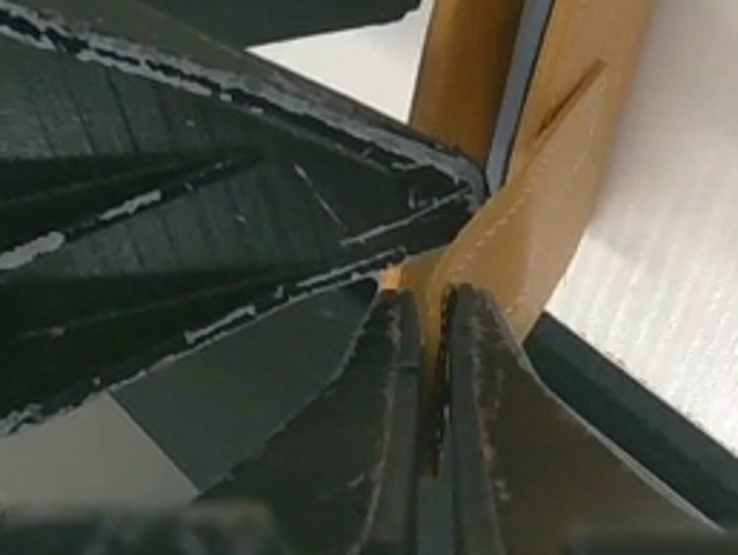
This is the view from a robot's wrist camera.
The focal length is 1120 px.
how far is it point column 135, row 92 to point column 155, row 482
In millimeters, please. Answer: 327 millimetres
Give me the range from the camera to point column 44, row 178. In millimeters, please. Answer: 145 millimetres
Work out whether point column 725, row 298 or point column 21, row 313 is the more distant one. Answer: Point column 725, row 298
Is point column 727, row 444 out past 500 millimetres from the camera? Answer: No
